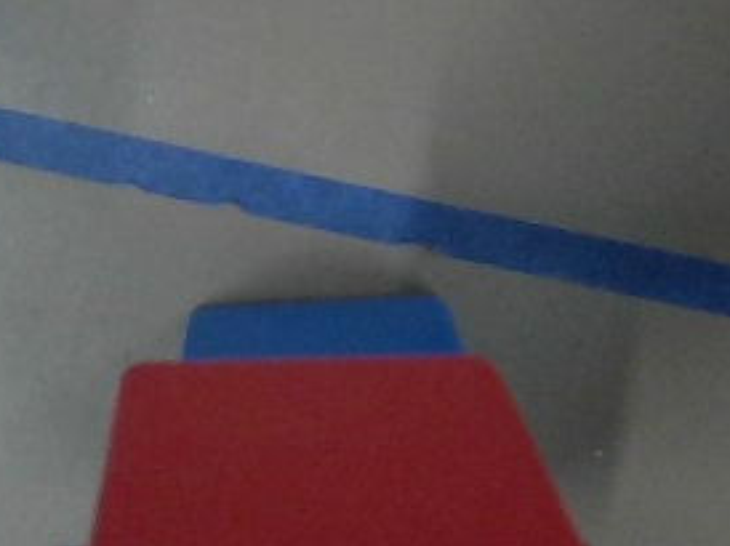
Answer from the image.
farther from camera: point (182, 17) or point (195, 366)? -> Point (182, 17)
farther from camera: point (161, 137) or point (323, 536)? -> Point (161, 137)
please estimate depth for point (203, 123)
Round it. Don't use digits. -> Twenty-two centimetres
